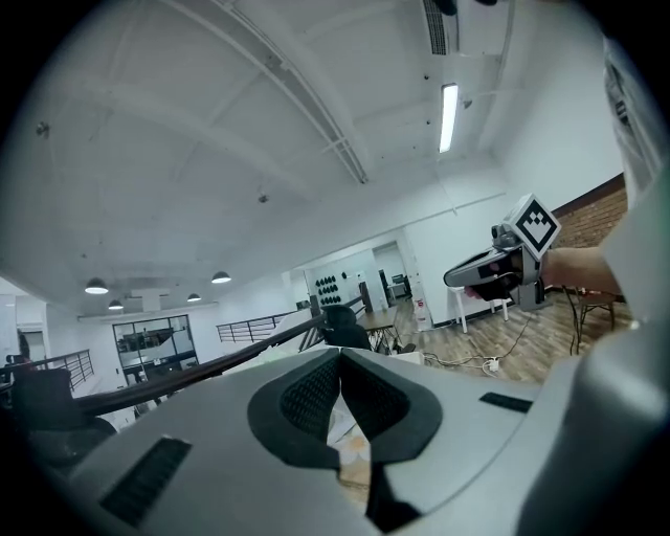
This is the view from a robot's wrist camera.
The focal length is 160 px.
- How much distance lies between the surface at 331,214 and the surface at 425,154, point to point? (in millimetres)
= 2588
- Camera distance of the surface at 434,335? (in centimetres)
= 255.4
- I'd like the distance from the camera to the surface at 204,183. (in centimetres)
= 215.9
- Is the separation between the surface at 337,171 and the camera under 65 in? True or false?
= false
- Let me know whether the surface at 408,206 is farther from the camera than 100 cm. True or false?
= true
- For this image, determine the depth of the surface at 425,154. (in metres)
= 2.799
